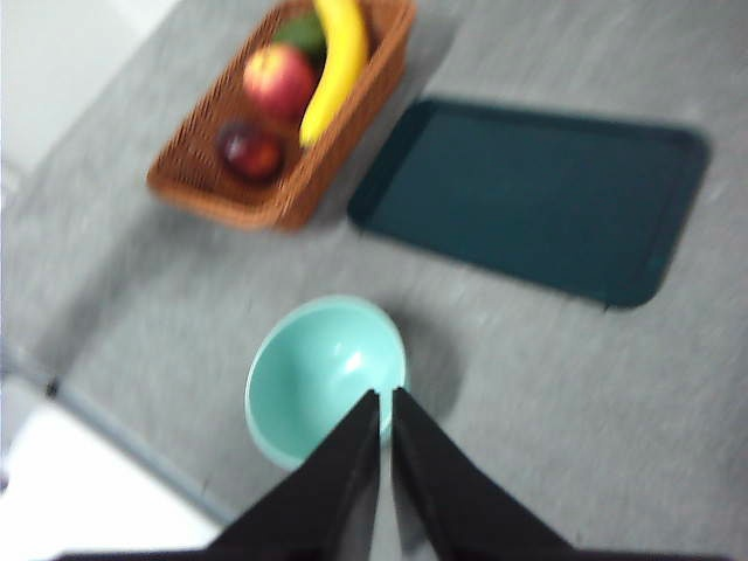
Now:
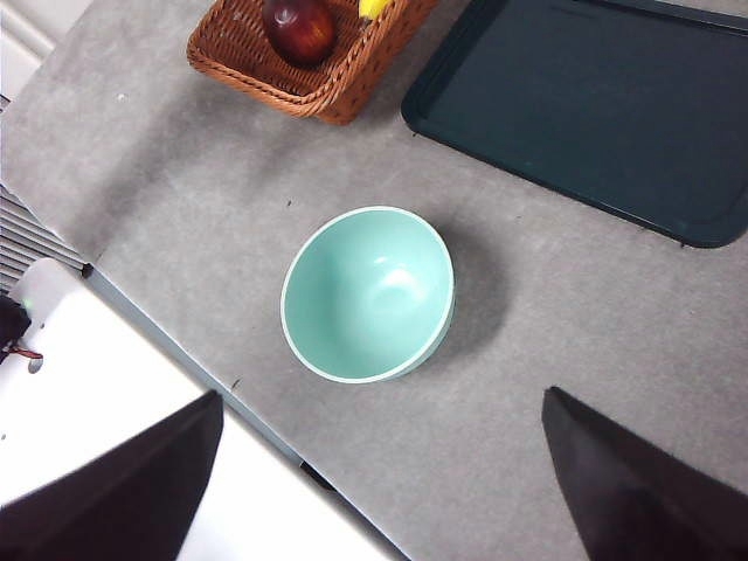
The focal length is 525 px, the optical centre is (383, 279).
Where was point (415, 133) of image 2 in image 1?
[362, 232]
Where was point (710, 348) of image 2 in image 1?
[643, 398]
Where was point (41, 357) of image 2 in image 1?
[5, 484]
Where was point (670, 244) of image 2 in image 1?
[596, 308]
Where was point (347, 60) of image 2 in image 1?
[294, 176]
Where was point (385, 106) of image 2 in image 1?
[332, 211]
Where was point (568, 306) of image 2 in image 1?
[514, 374]
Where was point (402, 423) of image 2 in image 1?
hidden
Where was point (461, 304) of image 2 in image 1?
[417, 382]
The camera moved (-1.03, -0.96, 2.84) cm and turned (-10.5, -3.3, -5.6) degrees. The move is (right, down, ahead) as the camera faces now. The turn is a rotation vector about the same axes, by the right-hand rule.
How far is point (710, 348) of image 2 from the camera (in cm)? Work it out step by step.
In image 1: (643, 398)
Lens distortion: small
With the camera's turn undone = (643, 398) rotated by (10.5, 3.3, 5.6) degrees = (665, 328)
Disparity in x = 665 - 710 = -45 px
Pixels from centre = 665 - 383 = 282 px
Depth = (focal length * move right - pixels from centre * move ahead) / disparity = (525 * (-1.03) - 282 * 2.84) / (-45) = (-540.75 - 800.88) / (-45) = -1341.63 / (-45) = 29.8 cm
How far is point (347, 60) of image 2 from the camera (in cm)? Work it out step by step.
In image 1: (294, 176)
Lens distortion: small
With the camera's turn undone = (294, 176) rotated by (10.5, 3.3, 5.6) degrees = (337, 65)
Disparity in x = 337 - 347 = -10 px
Pixels from centre = 337 - 383 = -46 px
Depth = (focal length * move right - pixels from centre * move ahead) / disparity = (525 * (-1.03) - (-46) * 2.84) / (-10) = (-540.75 - (-130.64)) / (-10) = -410.11 / (-10) = 41.0 cm
